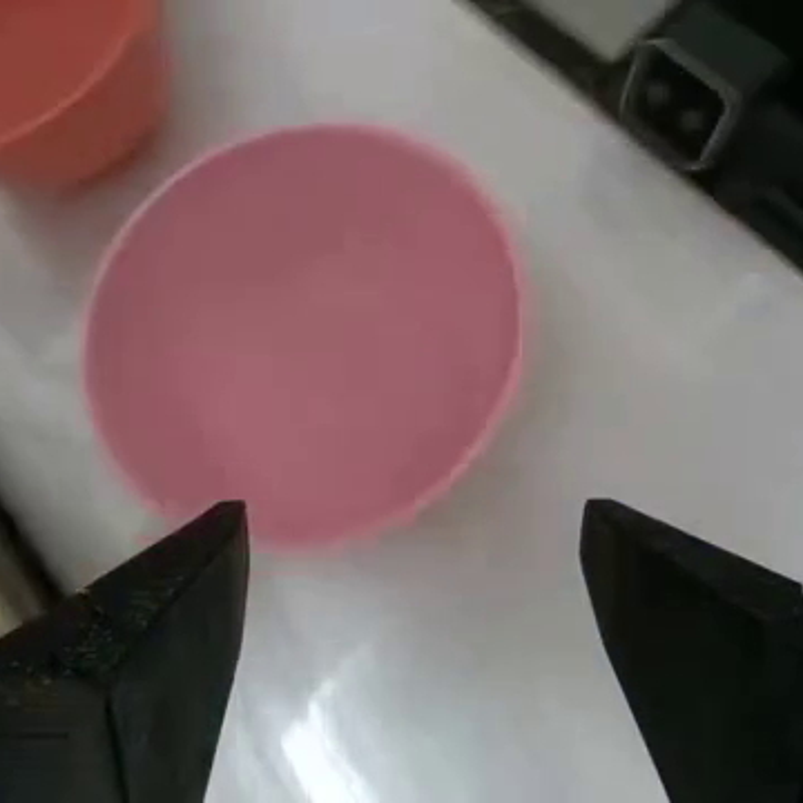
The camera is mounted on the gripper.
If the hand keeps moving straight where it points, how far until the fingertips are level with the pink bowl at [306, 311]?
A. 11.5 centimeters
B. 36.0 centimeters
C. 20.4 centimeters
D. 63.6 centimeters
C
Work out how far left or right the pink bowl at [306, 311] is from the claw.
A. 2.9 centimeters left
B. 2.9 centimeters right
A
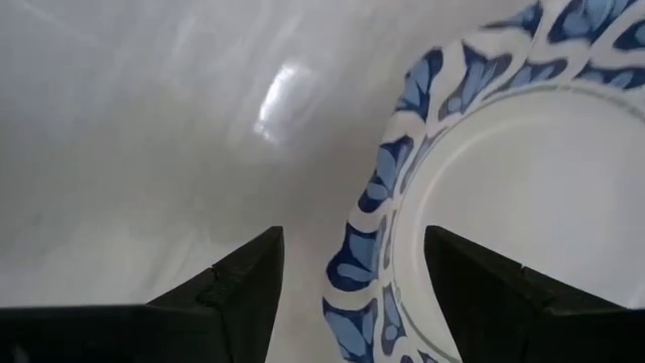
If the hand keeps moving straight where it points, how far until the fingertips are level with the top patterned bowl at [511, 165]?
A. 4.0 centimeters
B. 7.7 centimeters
A
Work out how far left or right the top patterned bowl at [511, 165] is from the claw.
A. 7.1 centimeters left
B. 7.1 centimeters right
B
